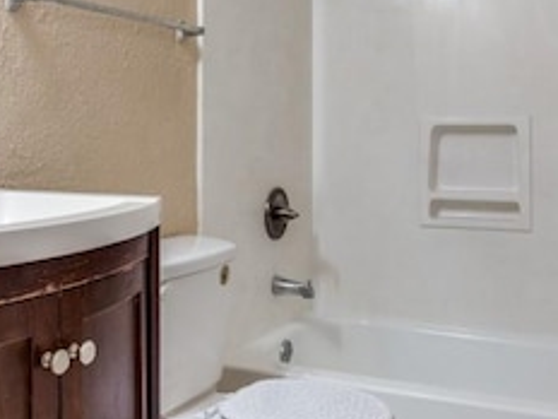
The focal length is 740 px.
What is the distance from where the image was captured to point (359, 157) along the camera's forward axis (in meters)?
2.68

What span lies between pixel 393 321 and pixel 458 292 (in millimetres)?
254

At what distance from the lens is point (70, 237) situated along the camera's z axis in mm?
910

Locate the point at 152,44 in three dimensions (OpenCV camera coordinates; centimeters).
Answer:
(-33, -43, 188)

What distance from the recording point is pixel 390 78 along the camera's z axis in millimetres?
2607

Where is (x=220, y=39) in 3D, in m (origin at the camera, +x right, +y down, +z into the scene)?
(-0.18, -0.51, 2.15)

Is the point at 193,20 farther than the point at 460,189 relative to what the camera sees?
No

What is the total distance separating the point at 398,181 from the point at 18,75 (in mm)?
1504

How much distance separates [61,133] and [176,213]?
48 centimetres

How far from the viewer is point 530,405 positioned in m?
1.90

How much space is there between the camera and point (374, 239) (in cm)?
268

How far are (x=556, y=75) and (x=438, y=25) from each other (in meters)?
0.43

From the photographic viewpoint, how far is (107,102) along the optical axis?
1740 mm

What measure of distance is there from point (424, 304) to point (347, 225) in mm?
388

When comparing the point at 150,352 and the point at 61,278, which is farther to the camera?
the point at 150,352

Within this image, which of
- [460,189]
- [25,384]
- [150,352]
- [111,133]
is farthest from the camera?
[460,189]

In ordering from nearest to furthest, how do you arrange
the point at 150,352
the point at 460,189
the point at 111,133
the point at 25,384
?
the point at 25,384
the point at 150,352
the point at 111,133
the point at 460,189

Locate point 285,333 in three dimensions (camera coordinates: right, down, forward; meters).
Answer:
(0.02, 0.39, 2.42)

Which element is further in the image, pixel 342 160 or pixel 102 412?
pixel 342 160

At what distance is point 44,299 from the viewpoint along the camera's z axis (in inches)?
35.1

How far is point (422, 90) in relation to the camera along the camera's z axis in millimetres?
2560

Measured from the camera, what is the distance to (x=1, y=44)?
1436 mm

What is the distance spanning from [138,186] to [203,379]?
1.62 feet
